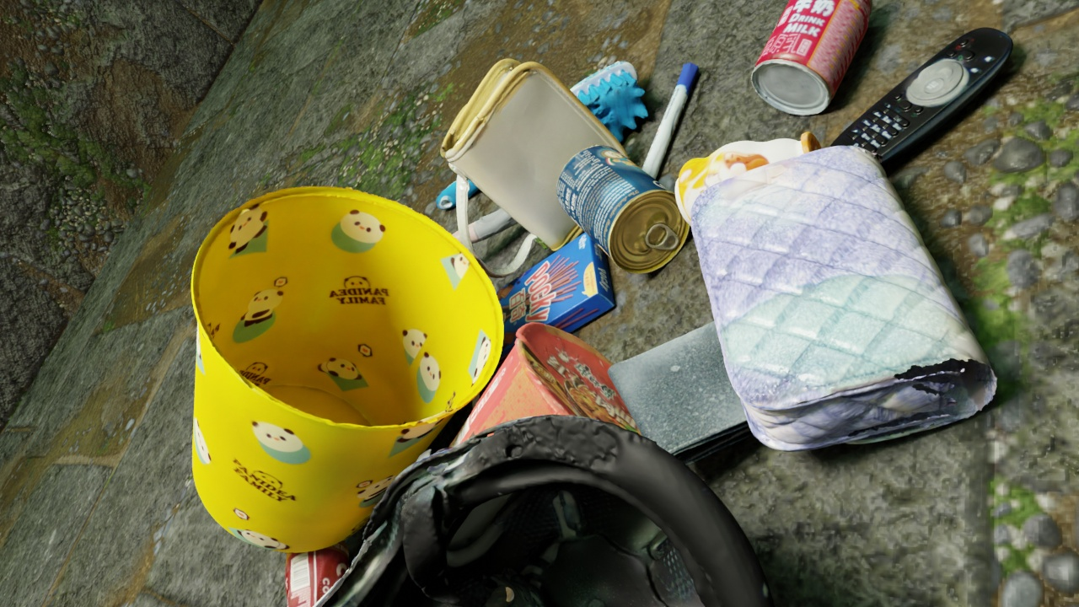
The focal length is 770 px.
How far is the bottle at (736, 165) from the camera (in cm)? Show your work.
Edge pixels: (678, 208), (810, 132)
Real size parallel to the image plane ≈ 11.7 cm
Apparent size = √((810 - 678)² + (208 - 132)²) = 152 px
Depth = focal length × real size / apparent size = 770 × 11.7 / 152 = 59.3 cm
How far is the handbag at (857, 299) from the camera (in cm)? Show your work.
Edge pixels: (801, 154), (879, 441)
Real size parallel to the image plane ≈ 18.6 cm
Apparent size = √((879 - 801)² + (441 - 154)²) = 297 px
Depth = focal length × real size / apparent size = 770 × 18.6 / 297 = 48.2 cm
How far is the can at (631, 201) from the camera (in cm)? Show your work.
Edge pixels: (573, 155), (673, 257)
Real size parallel to the image plane ≈ 12.4 cm
Apparent size = √((673 - 573)² + (257 - 155)²) = 143 px
Depth = focal length × real size / apparent size = 770 × 12.4 / 143 = 66.8 cm
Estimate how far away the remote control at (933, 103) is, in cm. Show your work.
Edge pixels: (865, 148), (1006, 33)
Real size parallel to the image plane ≈ 12.8 cm
Apparent size = √((1006 - 865)² + (148 - 33)²) = 182 px
Depth = focal length × real size / apparent size = 770 × 12.8 / 182 = 54.2 cm
